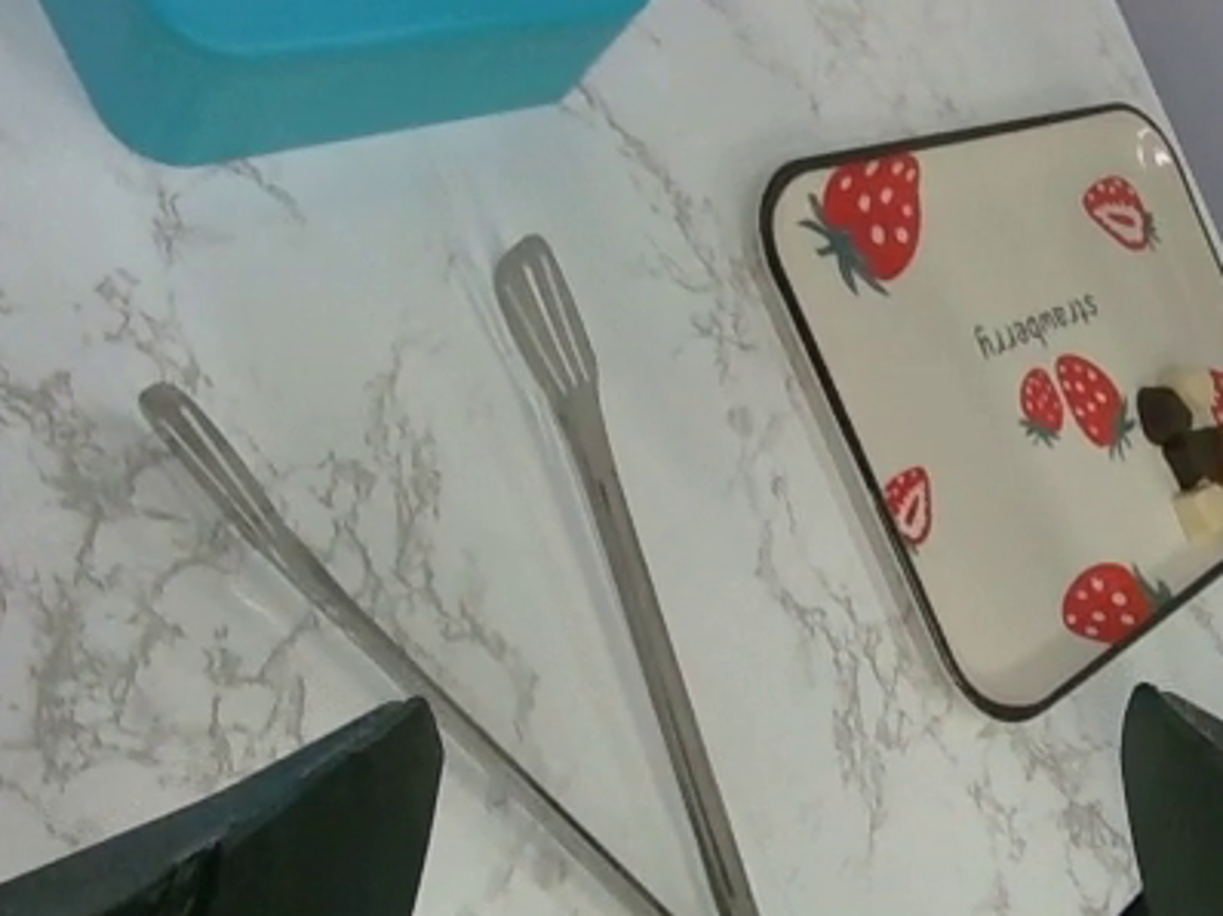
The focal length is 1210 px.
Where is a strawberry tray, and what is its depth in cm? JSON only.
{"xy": [990, 284], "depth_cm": 60.9}
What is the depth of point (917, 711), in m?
0.516
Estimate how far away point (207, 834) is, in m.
0.097
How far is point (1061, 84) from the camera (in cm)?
69.9
